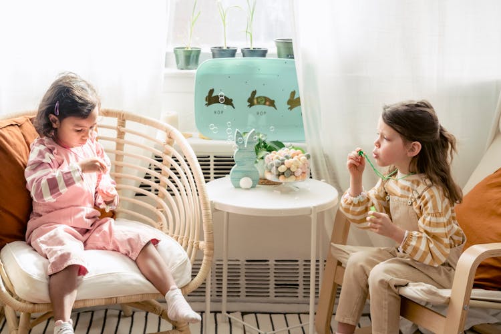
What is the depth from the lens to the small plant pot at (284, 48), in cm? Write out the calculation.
Edge pixels: (284, 38), (284, 58)
Physical size across the view ≈ 8.0 cm
Size in pixels = 58 − 38 = 20 px
Focal length ≈ 660 px
Distance = focal length × physical size / size in pixels = 660 × 8.0 / 20 = 264.0 cm
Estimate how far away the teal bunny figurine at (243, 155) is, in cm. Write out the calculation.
Edge pixels: (238, 129), (237, 188)
Physical size across the view ≈ 19.8 cm
Size in pixels = √((238 − 237)² + (188 − 129)²) = 59 px
Distance = focal length × physical size / size in pixels = 660 × 19.8 / 59 = 221.5 cm
